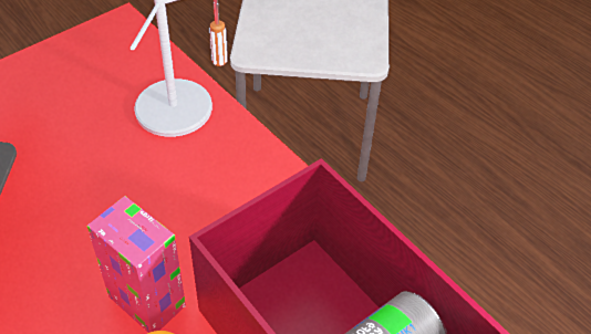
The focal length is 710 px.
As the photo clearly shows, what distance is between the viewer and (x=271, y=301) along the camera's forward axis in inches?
37.82

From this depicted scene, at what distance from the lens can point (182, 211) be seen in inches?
41.51

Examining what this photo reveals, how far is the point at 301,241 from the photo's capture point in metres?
1.004

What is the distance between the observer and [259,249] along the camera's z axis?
0.939 metres

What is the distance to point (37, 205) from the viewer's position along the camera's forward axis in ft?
3.452

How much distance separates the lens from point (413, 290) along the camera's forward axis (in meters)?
0.864

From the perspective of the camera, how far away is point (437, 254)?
2.121 meters

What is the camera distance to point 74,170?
1.098 metres

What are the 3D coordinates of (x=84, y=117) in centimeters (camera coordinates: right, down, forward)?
(-35.6, -8.3, 117.4)

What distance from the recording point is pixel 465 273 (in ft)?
6.836
